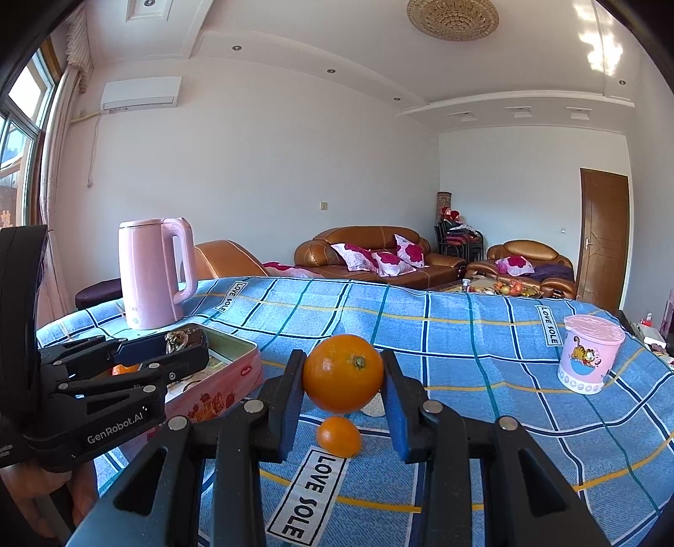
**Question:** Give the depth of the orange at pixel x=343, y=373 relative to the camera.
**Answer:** From where the picture was taken, the orange at pixel x=343, y=373 is about 9.4 centimetres away.

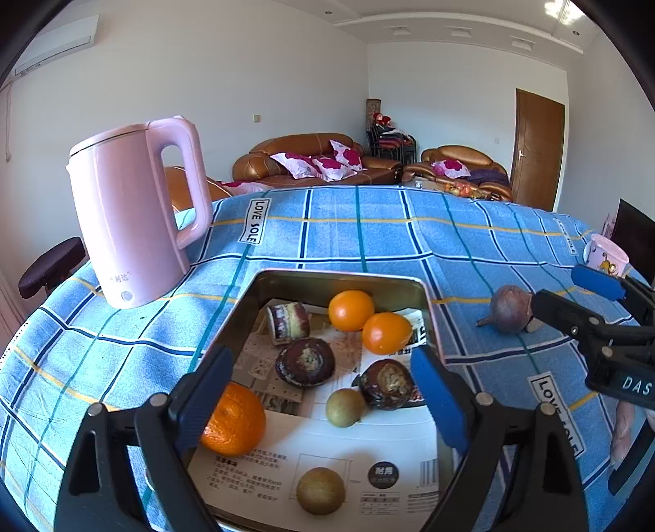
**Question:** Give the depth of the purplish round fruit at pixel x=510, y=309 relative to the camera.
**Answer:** From where the picture was taken, the purplish round fruit at pixel x=510, y=309 is about 17.9 centimetres away.

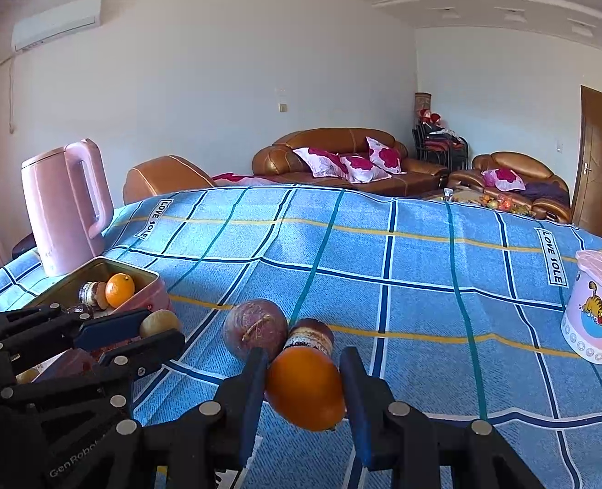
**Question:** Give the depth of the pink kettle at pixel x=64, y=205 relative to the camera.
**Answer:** From where the picture was taken, the pink kettle at pixel x=64, y=205 is about 34.1 centimetres away.

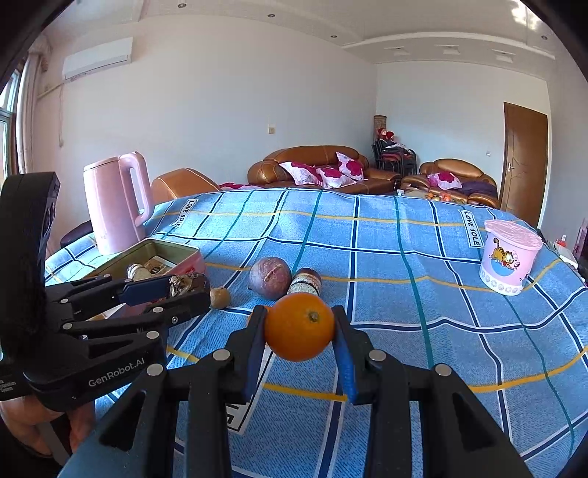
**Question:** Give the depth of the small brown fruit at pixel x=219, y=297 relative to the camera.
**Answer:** From where the picture was taken, the small brown fruit at pixel x=219, y=297 is about 23.4 centimetres away.

